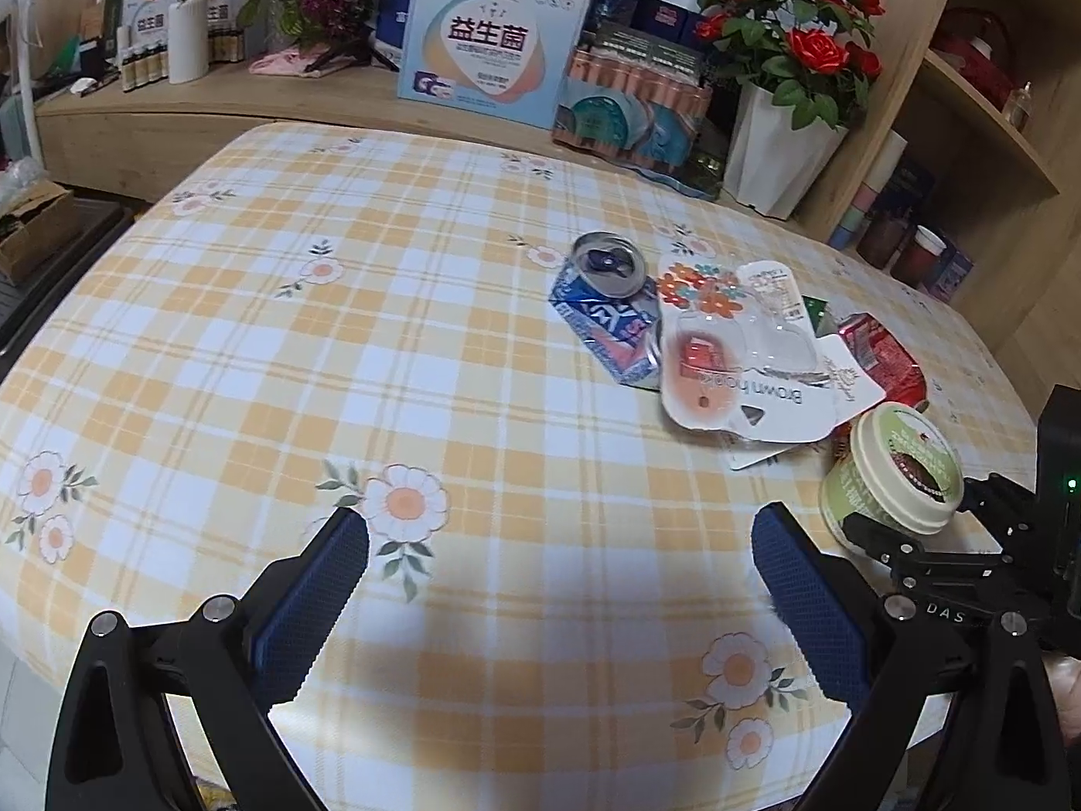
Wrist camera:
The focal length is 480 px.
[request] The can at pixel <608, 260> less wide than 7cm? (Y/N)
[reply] Y
